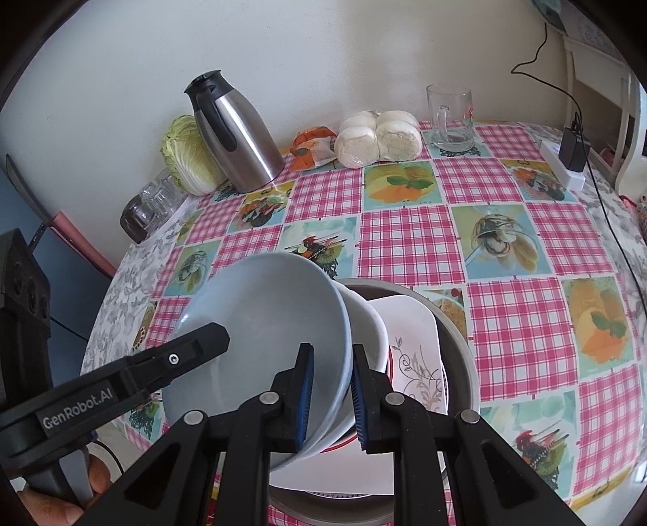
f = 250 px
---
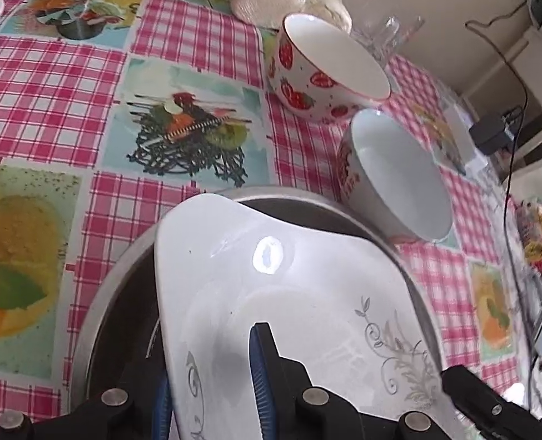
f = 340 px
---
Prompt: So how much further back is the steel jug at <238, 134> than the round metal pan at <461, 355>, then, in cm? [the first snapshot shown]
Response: approx. 20.4 centimetres

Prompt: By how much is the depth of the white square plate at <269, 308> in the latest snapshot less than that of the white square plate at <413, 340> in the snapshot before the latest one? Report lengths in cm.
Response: 4.3 centimetres

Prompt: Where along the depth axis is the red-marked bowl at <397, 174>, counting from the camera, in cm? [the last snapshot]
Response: approx. 28.1 centimetres

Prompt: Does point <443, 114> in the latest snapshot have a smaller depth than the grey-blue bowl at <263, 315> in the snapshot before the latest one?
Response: no

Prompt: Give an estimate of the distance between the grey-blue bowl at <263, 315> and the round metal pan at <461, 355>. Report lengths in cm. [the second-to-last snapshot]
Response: approx. 15.6 centimetres

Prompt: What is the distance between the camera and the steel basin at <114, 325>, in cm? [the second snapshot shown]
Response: approx. 12.2 centimetres

